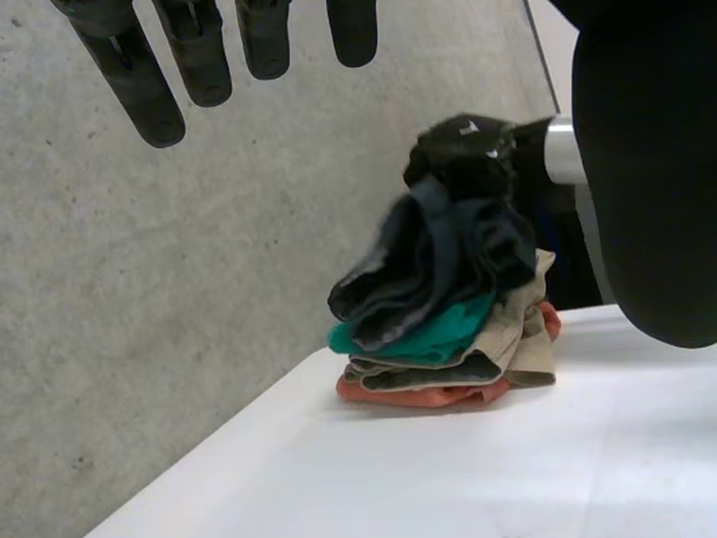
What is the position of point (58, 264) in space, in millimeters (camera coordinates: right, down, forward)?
(-364, -5, 645)

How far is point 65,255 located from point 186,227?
0.600ft

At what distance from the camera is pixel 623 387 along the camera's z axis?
48.9 cm

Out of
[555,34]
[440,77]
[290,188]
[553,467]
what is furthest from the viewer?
[555,34]

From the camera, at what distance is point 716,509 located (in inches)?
12.85

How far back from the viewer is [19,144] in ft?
2.076

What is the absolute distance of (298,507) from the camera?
496 mm

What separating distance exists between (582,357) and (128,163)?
0.637 metres

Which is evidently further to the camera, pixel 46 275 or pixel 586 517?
pixel 46 275

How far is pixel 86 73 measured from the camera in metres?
0.715

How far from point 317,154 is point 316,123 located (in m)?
0.068

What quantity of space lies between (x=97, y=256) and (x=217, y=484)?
0.324m

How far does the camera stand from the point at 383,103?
1296 mm

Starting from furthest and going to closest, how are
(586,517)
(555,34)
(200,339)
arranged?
(555,34), (200,339), (586,517)

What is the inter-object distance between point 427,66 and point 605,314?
43.05 inches

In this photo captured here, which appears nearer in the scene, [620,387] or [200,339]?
[620,387]

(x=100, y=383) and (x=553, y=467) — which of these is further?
(x=100, y=383)

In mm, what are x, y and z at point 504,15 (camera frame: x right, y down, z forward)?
(614, -1065, 2181)

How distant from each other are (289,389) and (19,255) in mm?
404

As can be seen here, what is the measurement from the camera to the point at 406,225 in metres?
0.543

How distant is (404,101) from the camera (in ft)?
4.532

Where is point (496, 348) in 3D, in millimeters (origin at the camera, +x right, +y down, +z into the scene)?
(139, 80, 530)

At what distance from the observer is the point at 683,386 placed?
0.455 m
